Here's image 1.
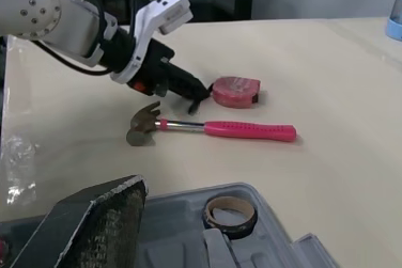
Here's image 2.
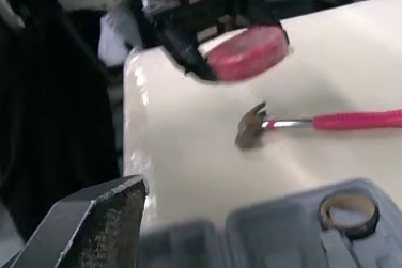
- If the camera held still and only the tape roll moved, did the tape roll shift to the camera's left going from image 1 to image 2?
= no
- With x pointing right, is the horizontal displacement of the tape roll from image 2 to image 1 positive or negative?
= negative
